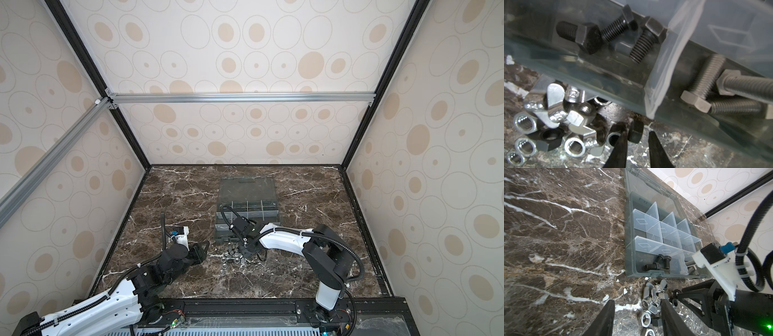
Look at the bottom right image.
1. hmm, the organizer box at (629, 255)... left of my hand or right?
left
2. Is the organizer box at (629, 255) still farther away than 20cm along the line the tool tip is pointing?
no
